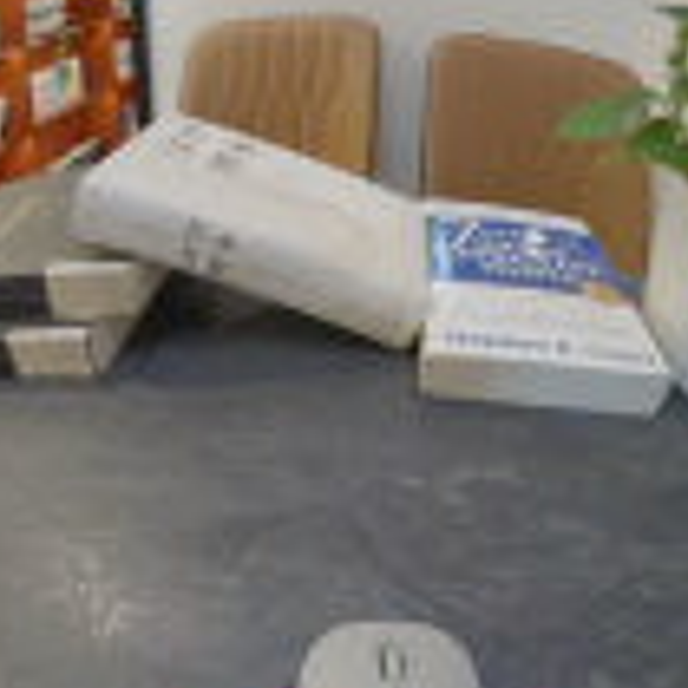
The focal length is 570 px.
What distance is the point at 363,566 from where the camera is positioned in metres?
0.221

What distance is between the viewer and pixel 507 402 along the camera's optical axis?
30.3 cm

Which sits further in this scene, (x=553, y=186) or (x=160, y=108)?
(x=160, y=108)

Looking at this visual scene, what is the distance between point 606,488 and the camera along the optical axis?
0.256 meters

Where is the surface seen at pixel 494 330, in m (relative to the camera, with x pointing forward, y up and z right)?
(0.306, 0.009, 0.081)

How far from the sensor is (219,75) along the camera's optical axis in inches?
42.41

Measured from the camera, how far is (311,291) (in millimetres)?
317

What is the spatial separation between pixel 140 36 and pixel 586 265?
1235 mm

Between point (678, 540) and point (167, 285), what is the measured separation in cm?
36.0

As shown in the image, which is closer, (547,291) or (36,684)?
(36,684)

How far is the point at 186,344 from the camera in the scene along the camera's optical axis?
1.129 feet

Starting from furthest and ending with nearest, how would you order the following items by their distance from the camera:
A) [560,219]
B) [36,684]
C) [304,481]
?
[560,219] → [304,481] → [36,684]

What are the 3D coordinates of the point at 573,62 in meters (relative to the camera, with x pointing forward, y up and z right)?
(0.829, 0.502, 0.365)

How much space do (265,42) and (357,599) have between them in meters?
1.127

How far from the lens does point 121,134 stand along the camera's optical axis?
117.41 inches

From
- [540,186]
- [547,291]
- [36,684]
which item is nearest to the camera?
[36,684]

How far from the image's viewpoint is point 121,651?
7.35 inches

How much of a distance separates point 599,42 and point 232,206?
3.820 feet

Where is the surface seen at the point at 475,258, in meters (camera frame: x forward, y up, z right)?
(0.374, 0.059, 0.085)

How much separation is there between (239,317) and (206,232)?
0.264ft

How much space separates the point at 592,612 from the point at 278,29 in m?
1.160

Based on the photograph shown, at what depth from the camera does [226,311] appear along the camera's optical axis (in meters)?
0.373

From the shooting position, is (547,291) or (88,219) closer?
(88,219)
